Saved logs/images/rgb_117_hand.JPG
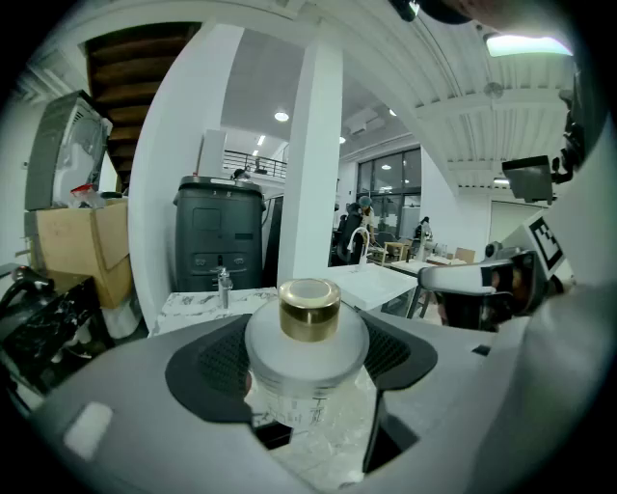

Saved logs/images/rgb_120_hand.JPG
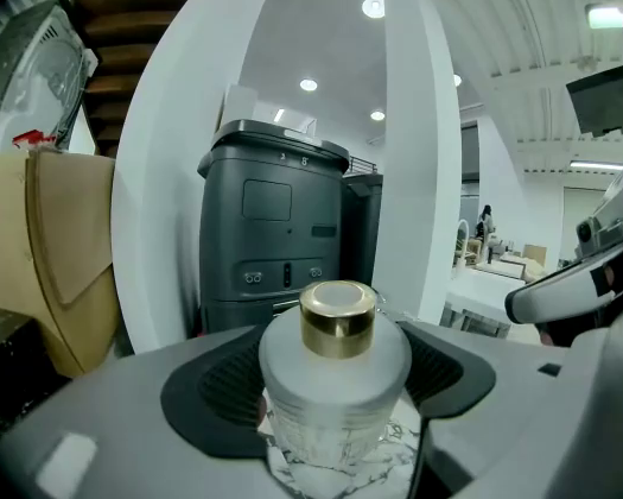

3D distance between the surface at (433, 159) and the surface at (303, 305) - 62 centimeters.
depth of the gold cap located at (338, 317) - 7 centimeters.
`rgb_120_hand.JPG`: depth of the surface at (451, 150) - 46 centimeters.
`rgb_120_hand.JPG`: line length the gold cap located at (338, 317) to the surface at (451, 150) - 72 centimeters.
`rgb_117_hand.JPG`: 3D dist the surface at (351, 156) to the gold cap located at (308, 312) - 777 centimeters.
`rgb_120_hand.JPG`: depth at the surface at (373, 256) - 95 centimeters.
